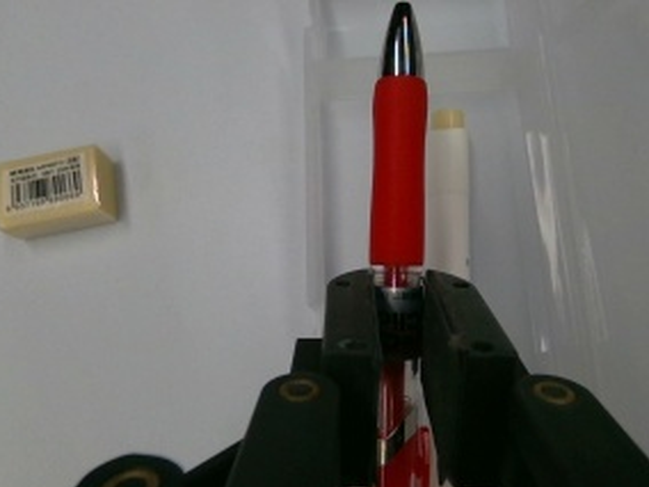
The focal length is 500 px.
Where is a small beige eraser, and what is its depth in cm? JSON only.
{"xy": [55, 186], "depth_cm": 15.2}
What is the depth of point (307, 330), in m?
0.150
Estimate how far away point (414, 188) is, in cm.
9.4
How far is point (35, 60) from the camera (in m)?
0.179
